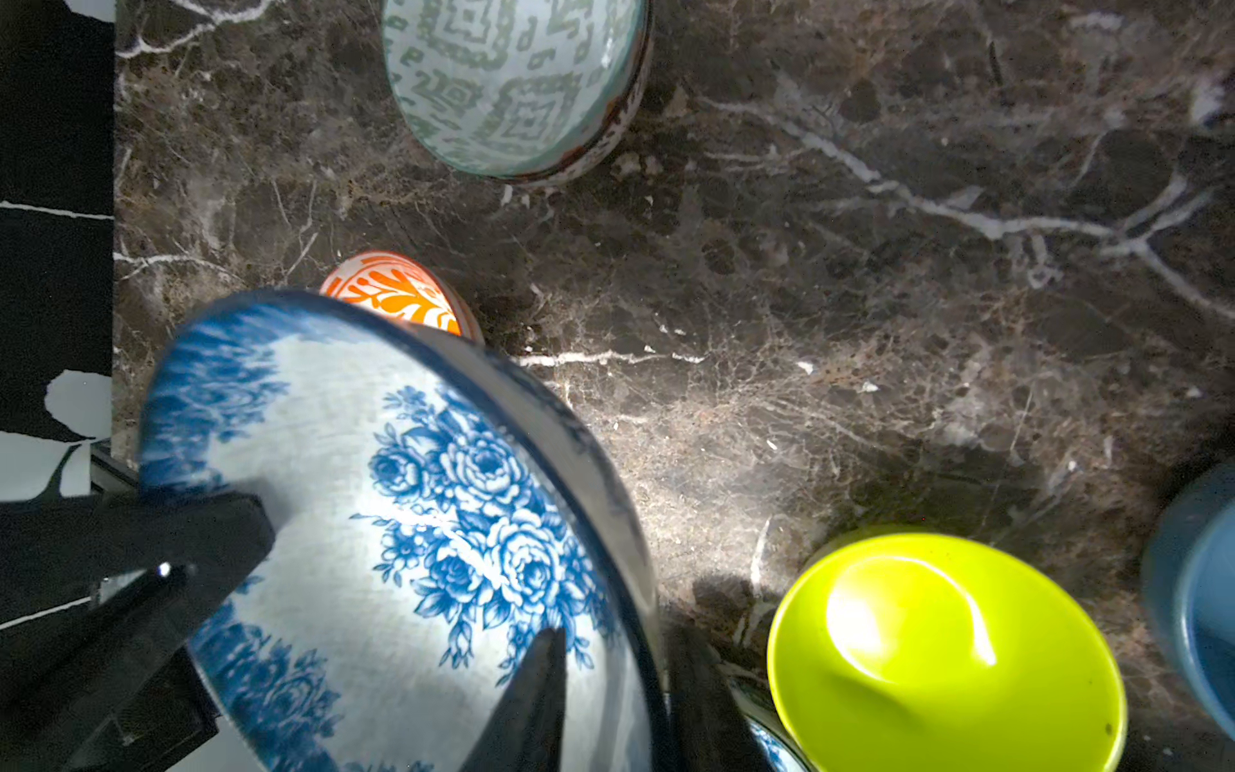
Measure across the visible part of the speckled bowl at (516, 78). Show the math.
True span: about 11.0 cm
Opposite edges: (393, 92), (642, 92)
Apparent span = 642 - 393 = 249 px
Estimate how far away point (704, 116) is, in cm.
21.8
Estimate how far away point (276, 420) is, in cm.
12.5
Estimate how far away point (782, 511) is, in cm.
22.5
